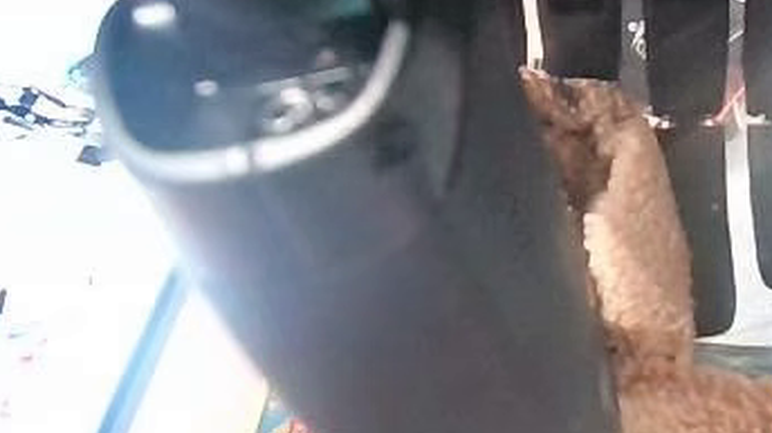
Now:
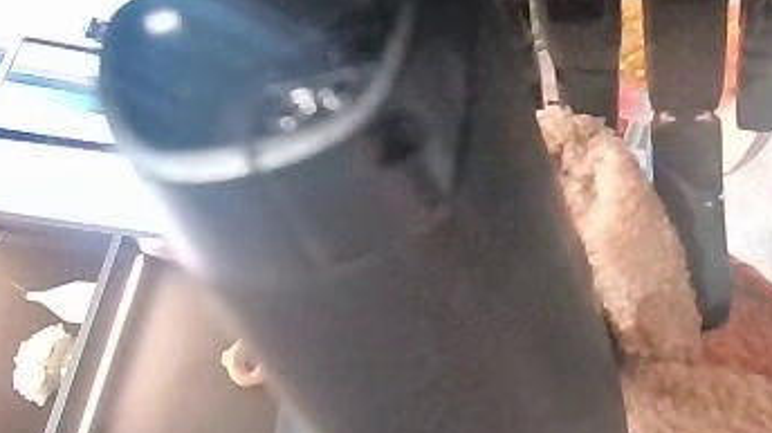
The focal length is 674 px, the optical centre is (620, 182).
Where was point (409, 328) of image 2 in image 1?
on the gripper
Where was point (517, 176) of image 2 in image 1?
on the gripper
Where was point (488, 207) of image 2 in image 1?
on the gripper
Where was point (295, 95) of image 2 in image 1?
moved
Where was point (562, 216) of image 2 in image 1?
moved
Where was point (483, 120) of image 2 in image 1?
on the gripper
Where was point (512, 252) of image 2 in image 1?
on the gripper
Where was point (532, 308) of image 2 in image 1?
on the gripper
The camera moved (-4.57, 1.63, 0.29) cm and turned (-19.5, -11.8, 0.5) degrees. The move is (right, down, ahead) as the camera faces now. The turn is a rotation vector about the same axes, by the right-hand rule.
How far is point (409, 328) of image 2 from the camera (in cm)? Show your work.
Match in image 1: it moves with the camera, so can't triangulate
Depth by eye ≈ 6.6 cm
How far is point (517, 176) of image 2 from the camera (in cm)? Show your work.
Match in image 1: it moves with the camera, so can't triangulate
Depth by eye ≈ 6.6 cm
